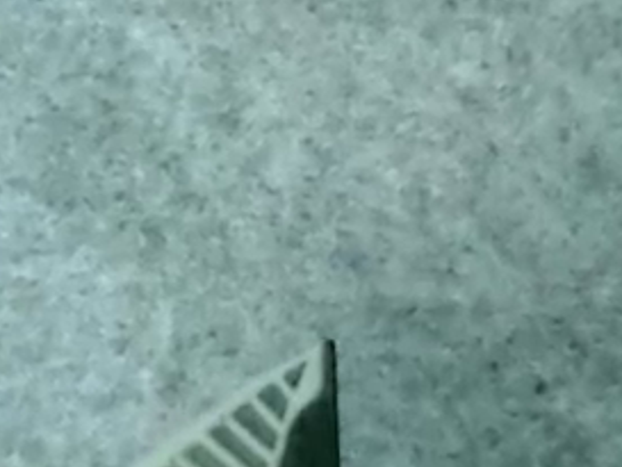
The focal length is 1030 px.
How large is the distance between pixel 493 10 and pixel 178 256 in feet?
0.172

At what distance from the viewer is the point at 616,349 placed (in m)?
0.137

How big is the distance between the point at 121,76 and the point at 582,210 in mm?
63

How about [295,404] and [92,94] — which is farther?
[92,94]

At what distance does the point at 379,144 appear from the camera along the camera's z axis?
13.5 cm

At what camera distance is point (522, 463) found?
0.139m

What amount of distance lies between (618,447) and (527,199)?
0.037 metres

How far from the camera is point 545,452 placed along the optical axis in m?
0.138

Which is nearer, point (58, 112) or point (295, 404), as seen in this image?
point (295, 404)

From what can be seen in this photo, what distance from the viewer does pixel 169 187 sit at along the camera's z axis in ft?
0.448

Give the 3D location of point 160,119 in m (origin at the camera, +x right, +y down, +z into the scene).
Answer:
(-0.019, -0.015, 0.136)

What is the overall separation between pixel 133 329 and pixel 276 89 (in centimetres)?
3.6

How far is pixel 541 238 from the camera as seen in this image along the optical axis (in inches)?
5.35

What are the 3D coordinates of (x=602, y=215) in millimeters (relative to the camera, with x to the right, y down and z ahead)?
(39, -2, 135)

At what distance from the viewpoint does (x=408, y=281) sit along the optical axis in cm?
13.7

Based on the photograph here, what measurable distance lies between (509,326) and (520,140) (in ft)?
0.083

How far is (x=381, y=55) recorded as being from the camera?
13.4 centimetres

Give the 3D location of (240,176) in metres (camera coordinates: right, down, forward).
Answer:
(-0.009, -0.007, 0.136)

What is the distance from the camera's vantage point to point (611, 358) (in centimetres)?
13.7
